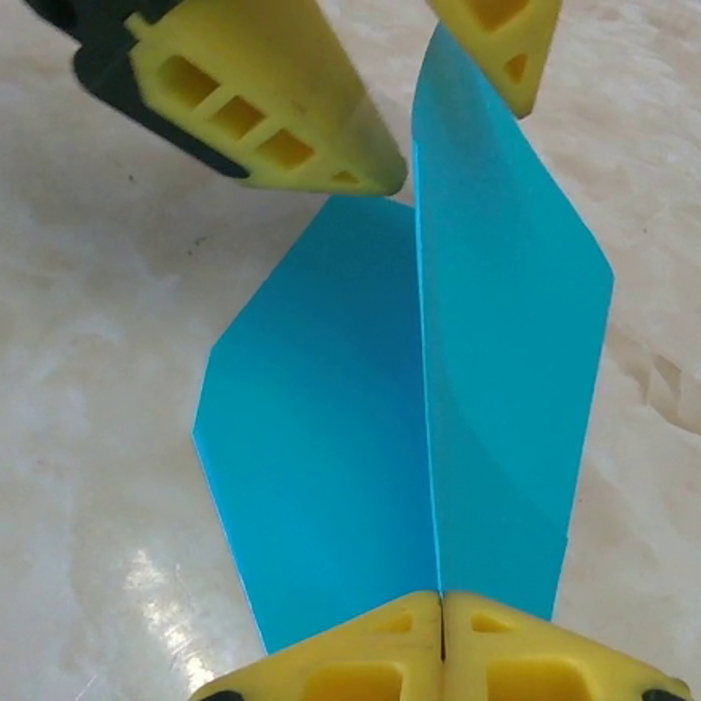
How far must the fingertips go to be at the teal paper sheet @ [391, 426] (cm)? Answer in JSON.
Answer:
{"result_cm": 6.9}
